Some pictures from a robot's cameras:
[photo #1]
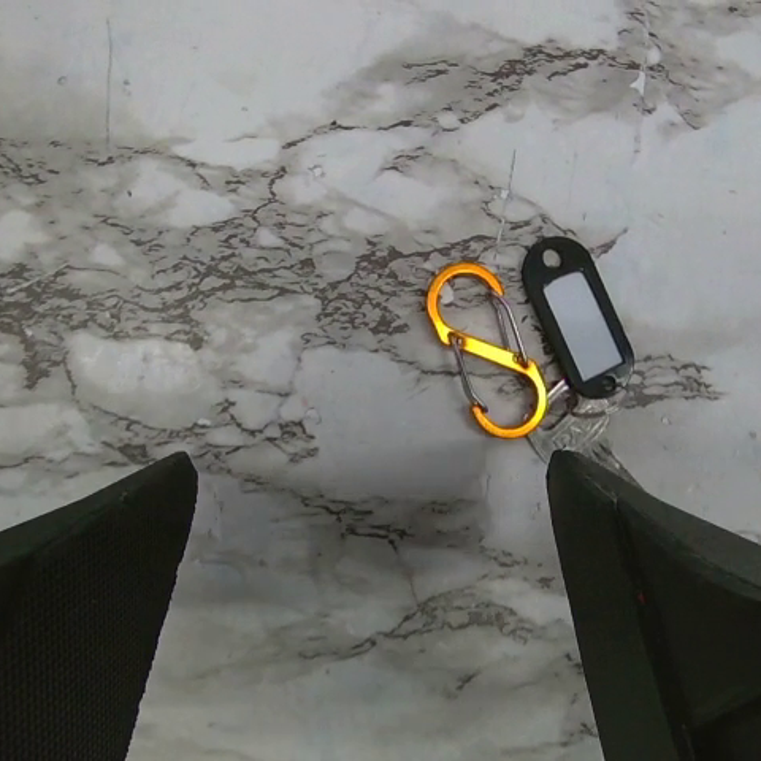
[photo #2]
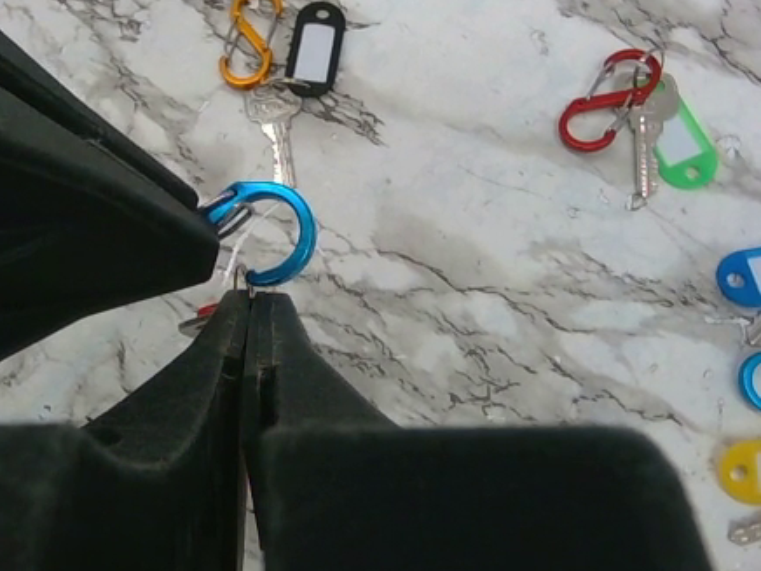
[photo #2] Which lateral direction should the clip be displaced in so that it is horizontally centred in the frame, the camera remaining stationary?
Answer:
Right
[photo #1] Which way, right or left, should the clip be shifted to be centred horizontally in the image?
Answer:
Left
